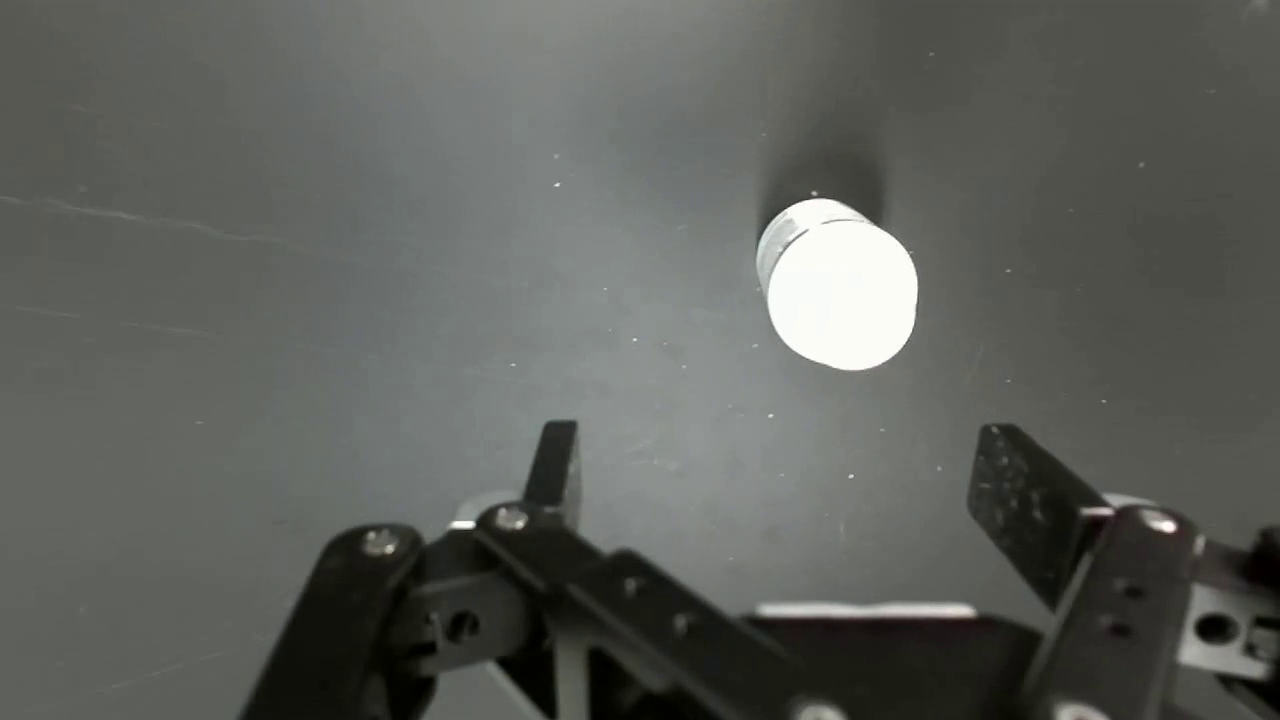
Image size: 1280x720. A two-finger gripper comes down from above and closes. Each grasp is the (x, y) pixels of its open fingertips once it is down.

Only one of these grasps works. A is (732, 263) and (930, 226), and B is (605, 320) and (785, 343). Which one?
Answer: A

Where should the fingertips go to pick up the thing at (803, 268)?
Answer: [[754, 343], [921, 224]]

